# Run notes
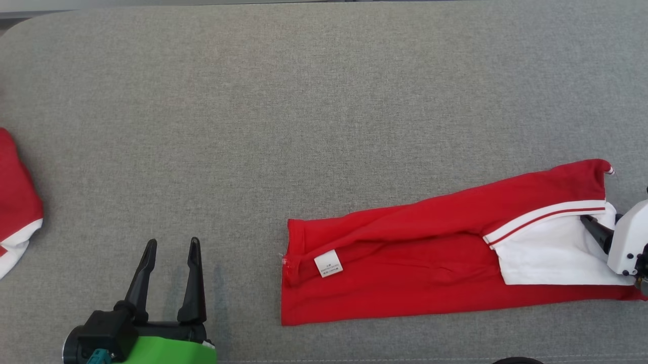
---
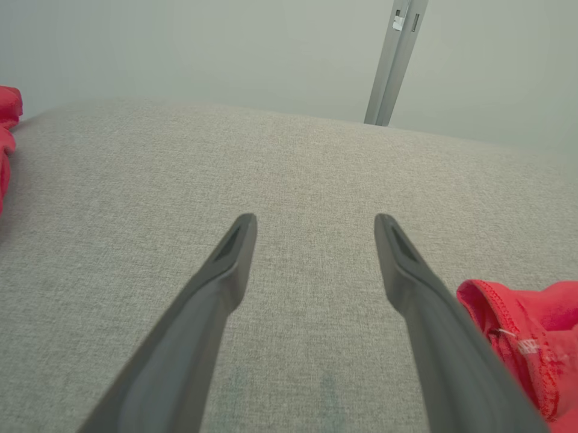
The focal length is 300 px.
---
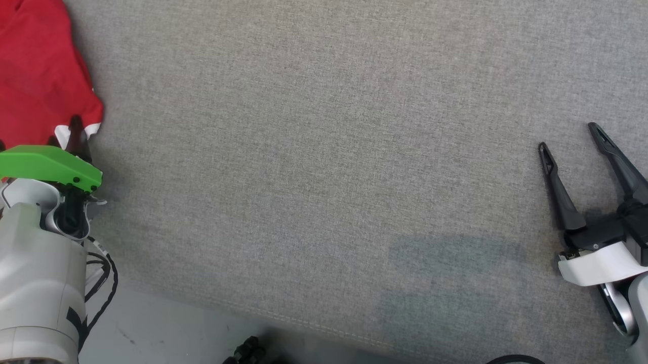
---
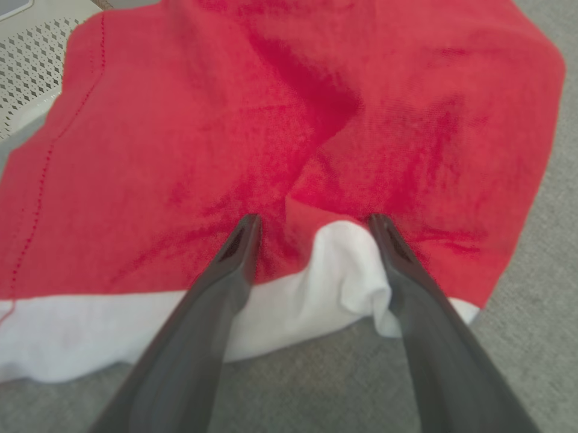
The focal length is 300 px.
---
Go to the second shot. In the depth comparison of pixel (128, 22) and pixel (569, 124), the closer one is pixel (128, 22).
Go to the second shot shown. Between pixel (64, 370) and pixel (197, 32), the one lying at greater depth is pixel (197, 32).
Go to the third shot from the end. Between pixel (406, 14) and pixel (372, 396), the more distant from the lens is pixel (406, 14).
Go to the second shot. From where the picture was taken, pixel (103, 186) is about 25.2 cm away.
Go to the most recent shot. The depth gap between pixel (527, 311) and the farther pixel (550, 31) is 3.8 cm.
